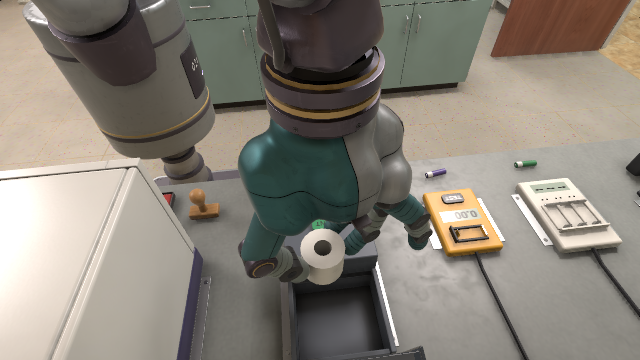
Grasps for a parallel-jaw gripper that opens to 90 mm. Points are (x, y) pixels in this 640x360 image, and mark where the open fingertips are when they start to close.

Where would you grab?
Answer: [[509, 166], [543, 165]]

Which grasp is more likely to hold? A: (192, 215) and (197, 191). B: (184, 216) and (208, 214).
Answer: A

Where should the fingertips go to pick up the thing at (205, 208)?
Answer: [[182, 205], [217, 199]]

